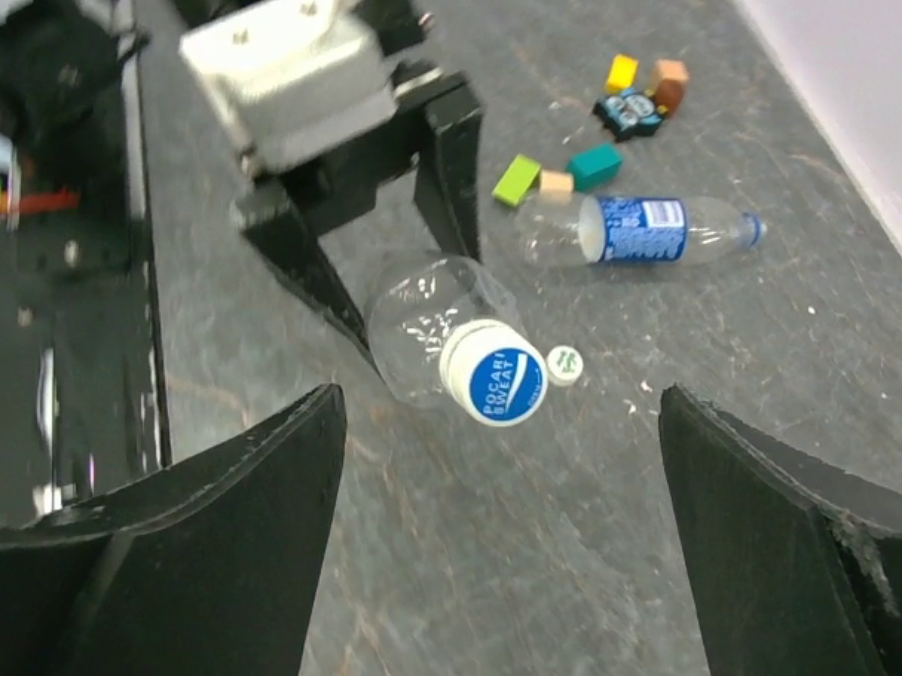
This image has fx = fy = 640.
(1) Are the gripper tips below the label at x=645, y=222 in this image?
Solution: Yes.
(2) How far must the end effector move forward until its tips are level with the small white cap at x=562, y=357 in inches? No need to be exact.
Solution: Around 9in.
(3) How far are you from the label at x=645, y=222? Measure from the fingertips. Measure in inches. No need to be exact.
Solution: Around 16in.
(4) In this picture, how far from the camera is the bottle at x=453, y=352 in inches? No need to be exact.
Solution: Around 8in.
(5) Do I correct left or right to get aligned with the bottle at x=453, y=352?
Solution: Left.
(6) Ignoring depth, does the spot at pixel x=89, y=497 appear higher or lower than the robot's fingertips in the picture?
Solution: Lower.
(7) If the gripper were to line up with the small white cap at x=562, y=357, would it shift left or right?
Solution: Right.
